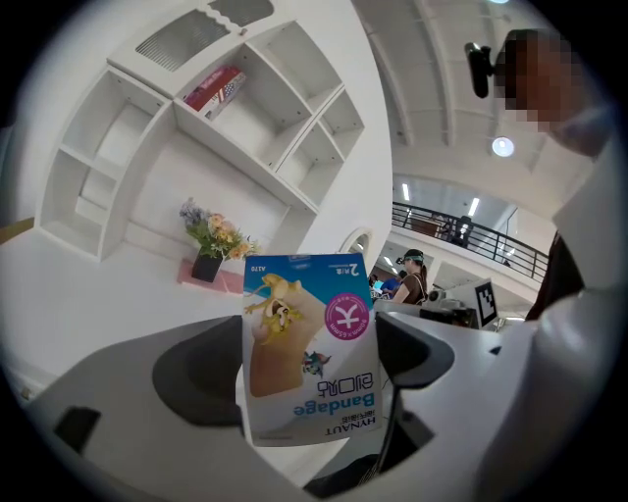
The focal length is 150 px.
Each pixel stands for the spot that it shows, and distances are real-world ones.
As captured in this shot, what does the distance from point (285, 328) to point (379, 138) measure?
183.5cm

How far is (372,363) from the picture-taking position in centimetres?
7.8

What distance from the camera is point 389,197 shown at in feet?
6.15

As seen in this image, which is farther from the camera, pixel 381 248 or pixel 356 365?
pixel 381 248

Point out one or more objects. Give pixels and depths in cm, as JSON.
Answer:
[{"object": "box", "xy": [309, 343], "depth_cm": 8.1}]

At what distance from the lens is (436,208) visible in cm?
463.0

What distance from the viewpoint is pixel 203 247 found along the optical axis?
44.8 centimetres

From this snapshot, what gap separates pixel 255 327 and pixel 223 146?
0.60 metres

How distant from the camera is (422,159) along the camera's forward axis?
3.90 metres

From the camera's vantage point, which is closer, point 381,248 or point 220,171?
point 220,171

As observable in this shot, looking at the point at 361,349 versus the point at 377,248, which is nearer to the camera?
the point at 361,349

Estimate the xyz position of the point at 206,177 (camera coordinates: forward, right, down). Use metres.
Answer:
(0.527, -0.460, -0.303)

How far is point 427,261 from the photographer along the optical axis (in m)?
3.49

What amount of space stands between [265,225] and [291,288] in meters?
0.77

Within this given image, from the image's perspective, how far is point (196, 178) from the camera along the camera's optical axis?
1.646ft

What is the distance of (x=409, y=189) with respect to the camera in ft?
16.14

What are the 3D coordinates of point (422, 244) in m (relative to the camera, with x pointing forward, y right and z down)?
(3.449, 2.942, -0.078)

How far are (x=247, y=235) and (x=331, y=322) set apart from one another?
2.512ft
